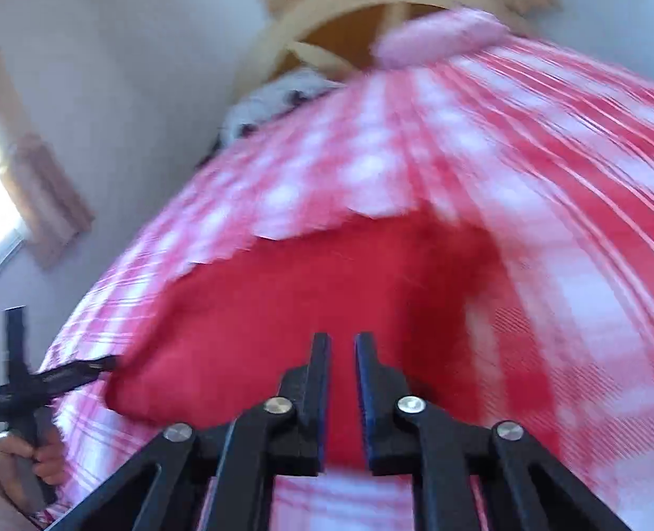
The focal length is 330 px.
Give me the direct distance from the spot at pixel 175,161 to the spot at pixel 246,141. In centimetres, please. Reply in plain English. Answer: The vector from the spot at pixel 175,161 to the spot at pixel 246,141 has a length of 99 cm.
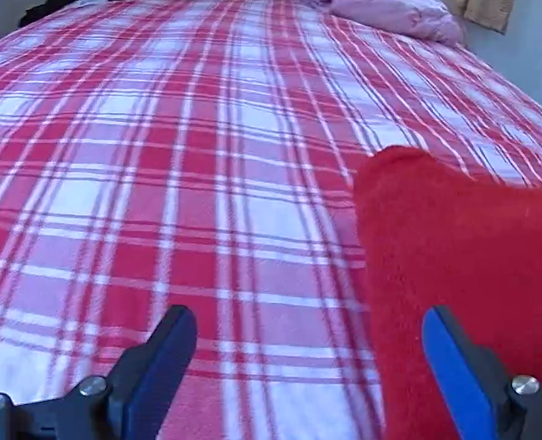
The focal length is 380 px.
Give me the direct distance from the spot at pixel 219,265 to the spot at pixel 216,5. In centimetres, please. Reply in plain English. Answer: The vector from the spot at pixel 219,265 to the spot at pixel 216,5 has a length of 105 cm.
